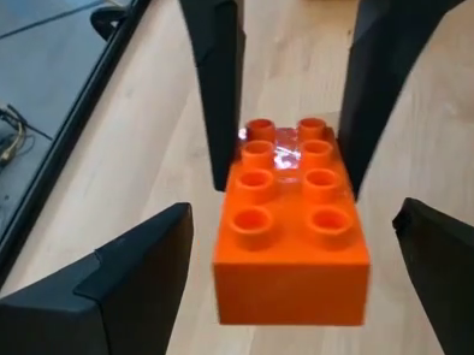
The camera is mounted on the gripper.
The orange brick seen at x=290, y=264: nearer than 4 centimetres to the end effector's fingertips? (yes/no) Yes.
